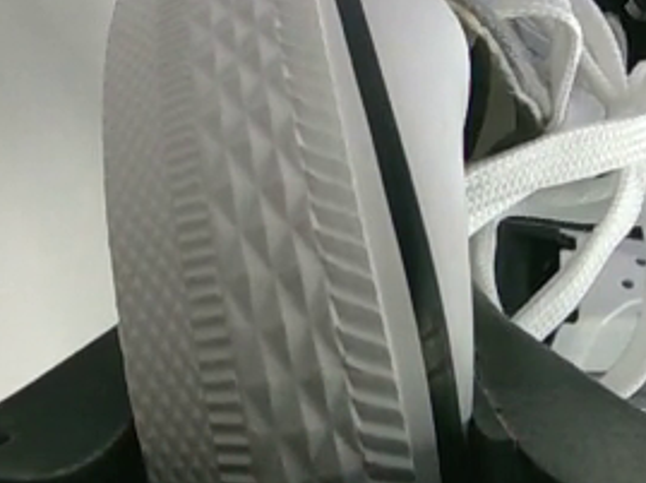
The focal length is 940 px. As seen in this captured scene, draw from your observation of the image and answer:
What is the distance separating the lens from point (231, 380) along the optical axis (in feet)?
0.255

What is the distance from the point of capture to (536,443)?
0.073m

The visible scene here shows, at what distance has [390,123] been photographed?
8.6cm

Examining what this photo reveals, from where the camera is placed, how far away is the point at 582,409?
8.2cm

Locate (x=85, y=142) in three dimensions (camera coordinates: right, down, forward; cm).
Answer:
(-10.2, -4.2, 39.9)

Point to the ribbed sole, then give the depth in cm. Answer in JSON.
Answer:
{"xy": [282, 284], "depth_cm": 7.7}

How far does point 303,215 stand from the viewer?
7.8cm

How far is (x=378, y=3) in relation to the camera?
0.310ft

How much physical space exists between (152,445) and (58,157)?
1.075 ft

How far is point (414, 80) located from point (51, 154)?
1.016 ft

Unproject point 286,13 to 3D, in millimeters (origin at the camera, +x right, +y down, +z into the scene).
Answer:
(-3, -21, 84)

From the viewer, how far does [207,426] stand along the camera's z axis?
0.078 metres

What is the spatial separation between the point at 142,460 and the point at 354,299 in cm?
2.1

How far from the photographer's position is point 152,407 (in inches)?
3.15

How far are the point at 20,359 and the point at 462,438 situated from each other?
30.1cm

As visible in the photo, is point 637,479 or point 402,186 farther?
point 402,186

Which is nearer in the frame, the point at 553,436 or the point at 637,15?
the point at 553,436

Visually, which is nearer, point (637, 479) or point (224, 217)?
point (637, 479)
